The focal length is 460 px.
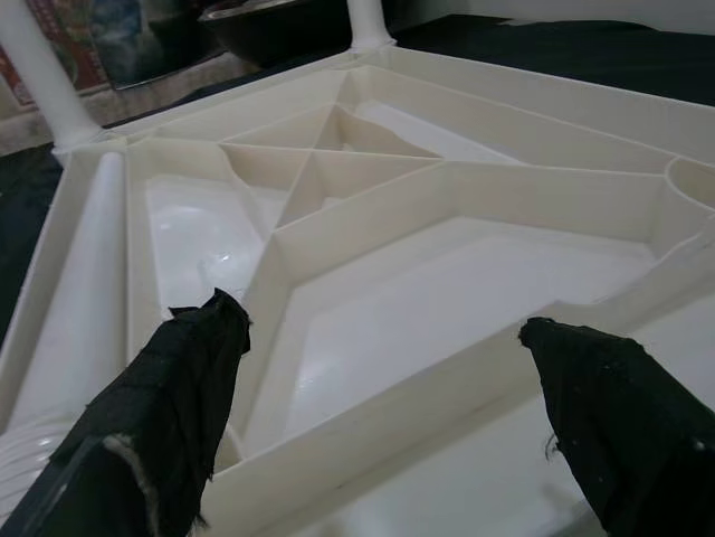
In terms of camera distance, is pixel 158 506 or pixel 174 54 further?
pixel 174 54

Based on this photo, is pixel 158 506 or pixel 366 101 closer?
pixel 158 506

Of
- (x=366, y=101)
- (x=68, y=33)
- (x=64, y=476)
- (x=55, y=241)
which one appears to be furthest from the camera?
(x=68, y=33)

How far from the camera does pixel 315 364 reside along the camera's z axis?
0.169 meters

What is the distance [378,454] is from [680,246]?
0.116 meters

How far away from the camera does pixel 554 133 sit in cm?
23.9

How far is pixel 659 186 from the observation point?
170mm

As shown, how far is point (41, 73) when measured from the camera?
354mm

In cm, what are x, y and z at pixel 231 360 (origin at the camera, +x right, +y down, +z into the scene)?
(-2.5, 1.9, 9.4)

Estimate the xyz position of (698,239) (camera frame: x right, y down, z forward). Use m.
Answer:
(0.111, -0.010, 0.144)

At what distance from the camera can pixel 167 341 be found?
0.245 ft

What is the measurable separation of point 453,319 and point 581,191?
79mm

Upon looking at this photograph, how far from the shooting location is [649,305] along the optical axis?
0.147 metres

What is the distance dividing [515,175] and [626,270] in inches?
2.46

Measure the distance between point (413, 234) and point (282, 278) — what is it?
0.067 meters

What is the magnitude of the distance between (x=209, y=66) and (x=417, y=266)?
73.4 centimetres

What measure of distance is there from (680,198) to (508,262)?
0.214 feet

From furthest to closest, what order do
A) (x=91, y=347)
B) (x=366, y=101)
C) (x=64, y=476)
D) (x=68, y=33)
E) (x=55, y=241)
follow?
(x=68, y=33) → (x=366, y=101) → (x=55, y=241) → (x=91, y=347) → (x=64, y=476)

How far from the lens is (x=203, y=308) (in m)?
0.092

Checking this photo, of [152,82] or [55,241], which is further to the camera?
[152,82]

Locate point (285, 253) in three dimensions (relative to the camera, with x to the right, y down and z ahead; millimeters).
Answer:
(-31, -7, 201)

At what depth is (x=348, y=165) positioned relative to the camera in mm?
253

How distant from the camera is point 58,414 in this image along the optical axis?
0.128 meters
